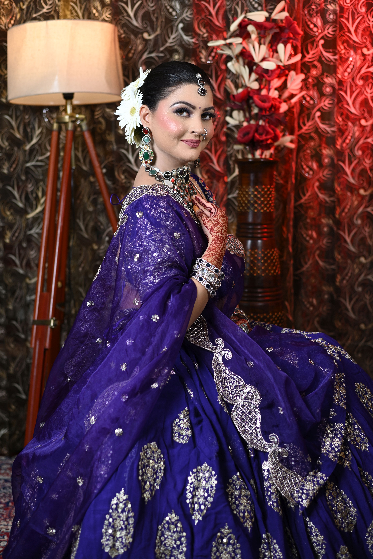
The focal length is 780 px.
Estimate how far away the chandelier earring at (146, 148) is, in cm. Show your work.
Edges: (144, 127), (146, 164)
Real size ≈ 8.5 cm
Apparent size = √((146 − 144)² + (164 − 127)²) = 37 px
Depth = focal length × real size ÷ apparent size = 780 × 8.5 ÷ 37 = 179.2 cm
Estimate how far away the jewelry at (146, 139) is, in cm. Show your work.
Edges: (146, 127), (146, 163)
Real size ≈ 8.4 cm
Apparent size = 163 − 127 = 36 px
Depth = focal length × real size ÷ apparent size = 780 × 8.4 ÷ 36 = 182.0 cm
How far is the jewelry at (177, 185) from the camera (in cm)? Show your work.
Edges: (143, 164), (192, 206)
Real size ≈ 15.2 cm
Apparent size = √((192 − 143)² + (206 − 164)²) = 65 px
Depth = focal length × real size ÷ apparent size = 780 × 15.2 ÷ 65 = 182.4 cm
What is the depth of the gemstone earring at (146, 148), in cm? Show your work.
Edges: (146, 127), (146, 163)
Real size ≈ 8.4 cm
Apparent size = 163 − 127 = 36 px
Depth = focal length × real size ÷ apparent size = 780 × 8.4 ÷ 36 = 182.0 cm
